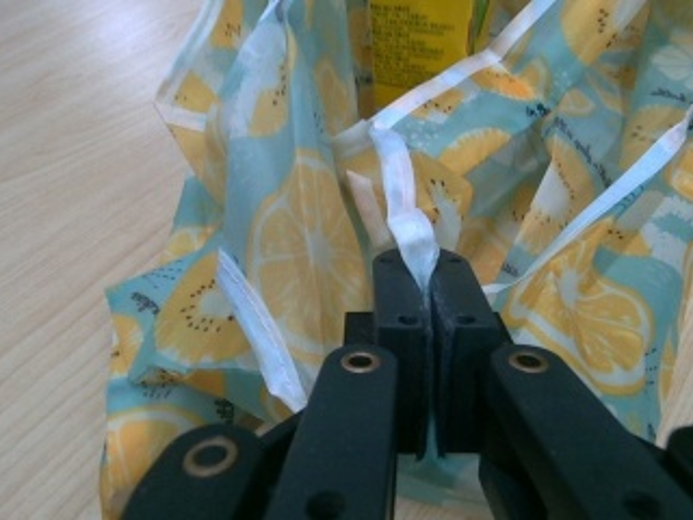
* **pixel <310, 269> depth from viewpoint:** 11.9 cm
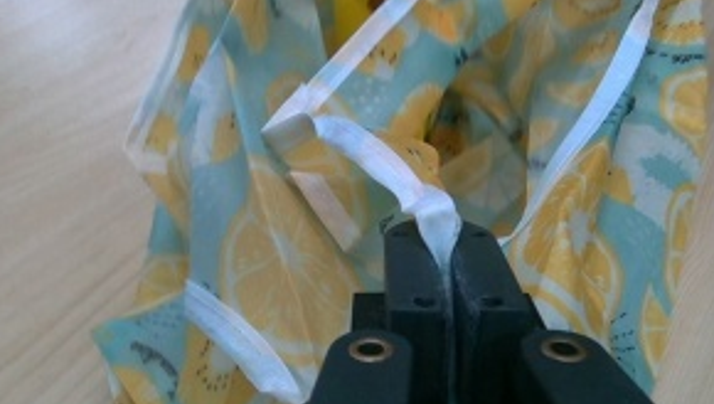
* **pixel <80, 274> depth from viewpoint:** 24.4 cm
